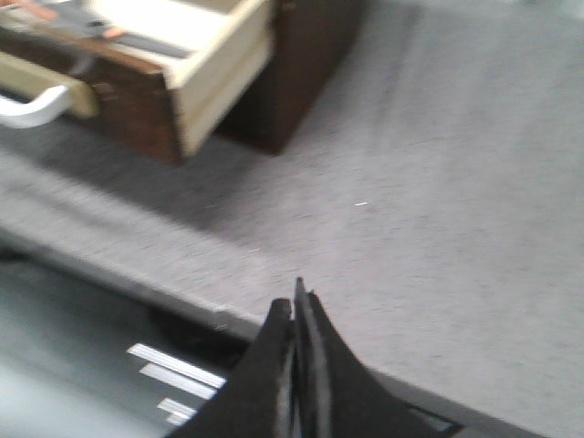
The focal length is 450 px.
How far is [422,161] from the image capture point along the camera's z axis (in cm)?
47.5

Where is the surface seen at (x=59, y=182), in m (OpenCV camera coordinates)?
(-0.221, -0.025, 0.437)

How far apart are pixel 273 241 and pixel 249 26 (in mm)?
179

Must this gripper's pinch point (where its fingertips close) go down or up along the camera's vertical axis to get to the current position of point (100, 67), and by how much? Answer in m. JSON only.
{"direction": "up", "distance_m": 0.114}

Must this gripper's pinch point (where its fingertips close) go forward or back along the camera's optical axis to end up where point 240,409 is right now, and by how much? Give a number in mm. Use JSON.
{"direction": "back", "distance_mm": 49}

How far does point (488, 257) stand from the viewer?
403mm

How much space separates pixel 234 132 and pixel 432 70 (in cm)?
28.2

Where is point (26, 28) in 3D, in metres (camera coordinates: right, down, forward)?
(-0.155, -0.106, 0.266)

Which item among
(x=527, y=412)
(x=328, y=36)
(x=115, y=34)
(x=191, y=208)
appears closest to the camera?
(x=527, y=412)

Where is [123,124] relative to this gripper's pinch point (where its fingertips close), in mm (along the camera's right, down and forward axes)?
(-111, -87, 179)

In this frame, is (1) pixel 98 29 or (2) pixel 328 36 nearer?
(1) pixel 98 29

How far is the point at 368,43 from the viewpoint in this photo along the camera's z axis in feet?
1.997

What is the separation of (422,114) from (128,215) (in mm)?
340

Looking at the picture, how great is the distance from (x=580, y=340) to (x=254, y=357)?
1.218ft

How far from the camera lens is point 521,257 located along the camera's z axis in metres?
0.406

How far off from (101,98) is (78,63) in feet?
0.078

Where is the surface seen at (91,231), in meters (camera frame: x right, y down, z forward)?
(-0.177, 0.021, 0.404)

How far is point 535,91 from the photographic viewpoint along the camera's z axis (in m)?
0.558

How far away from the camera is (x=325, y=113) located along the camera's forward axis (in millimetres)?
515

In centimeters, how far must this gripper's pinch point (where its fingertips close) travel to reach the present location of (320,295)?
26.0

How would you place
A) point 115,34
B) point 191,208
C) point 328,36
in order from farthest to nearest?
1. point 328,36
2. point 191,208
3. point 115,34

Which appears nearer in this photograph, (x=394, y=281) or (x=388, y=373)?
(x=388, y=373)

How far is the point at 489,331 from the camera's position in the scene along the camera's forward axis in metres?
0.360

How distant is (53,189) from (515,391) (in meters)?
0.431

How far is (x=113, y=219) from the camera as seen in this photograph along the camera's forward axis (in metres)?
0.413

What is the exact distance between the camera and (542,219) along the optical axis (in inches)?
17.10

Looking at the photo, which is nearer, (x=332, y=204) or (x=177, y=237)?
(x=177, y=237)
